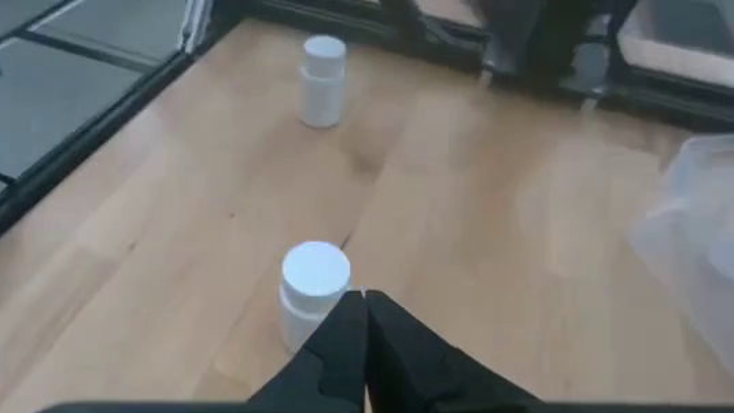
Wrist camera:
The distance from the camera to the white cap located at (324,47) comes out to 15 in.
